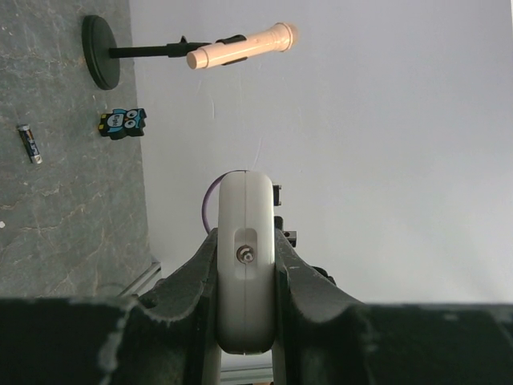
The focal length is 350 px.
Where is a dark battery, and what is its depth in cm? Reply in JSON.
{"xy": [23, 128], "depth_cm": 35.1}
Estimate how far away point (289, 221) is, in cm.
85.3
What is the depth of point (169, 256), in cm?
84.9
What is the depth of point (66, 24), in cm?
46.6
